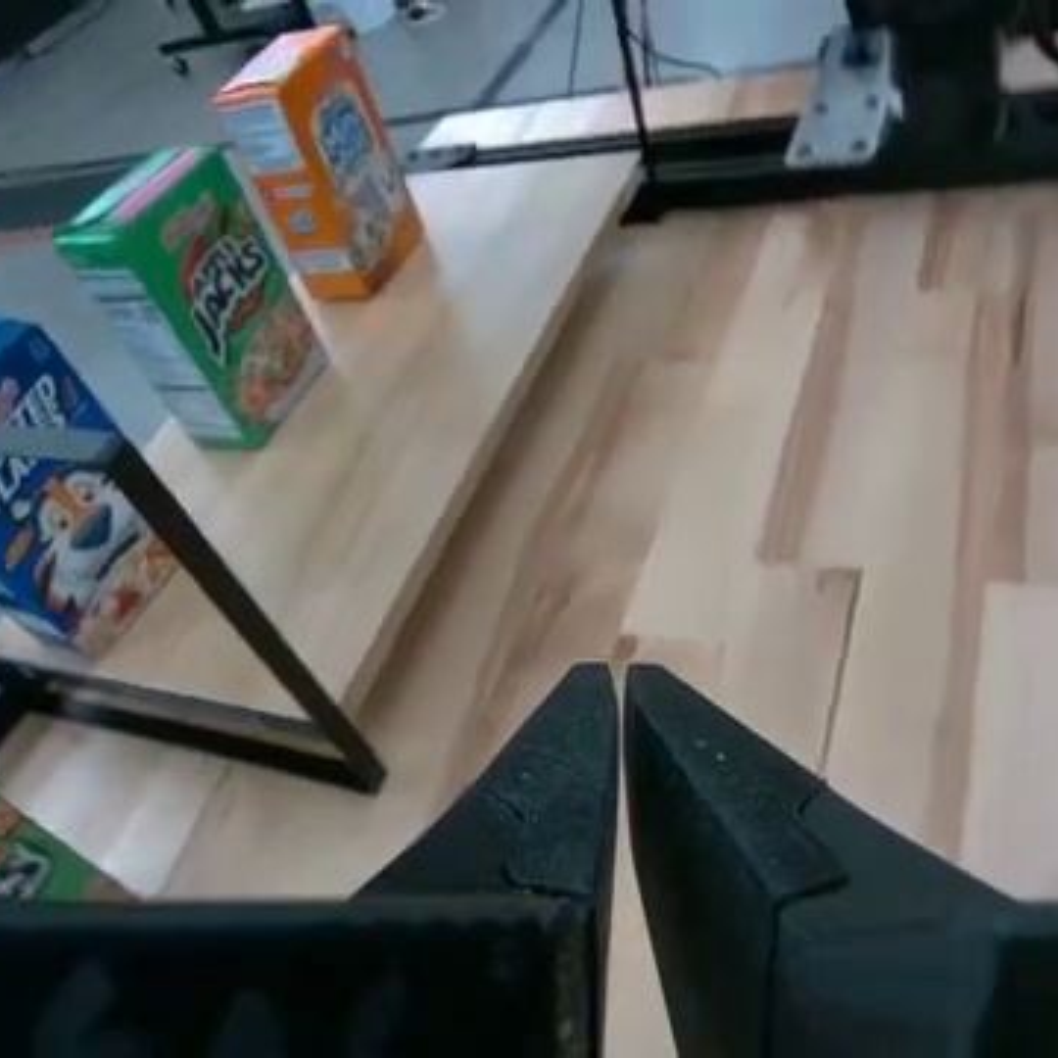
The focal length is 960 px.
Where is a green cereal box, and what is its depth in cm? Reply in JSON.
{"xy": [166, 251], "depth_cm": 39.9}
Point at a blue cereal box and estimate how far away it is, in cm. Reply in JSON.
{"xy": [30, 518], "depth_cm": 35.3}
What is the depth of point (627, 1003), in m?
0.285
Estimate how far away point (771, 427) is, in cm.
43.8
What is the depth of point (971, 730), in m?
0.313
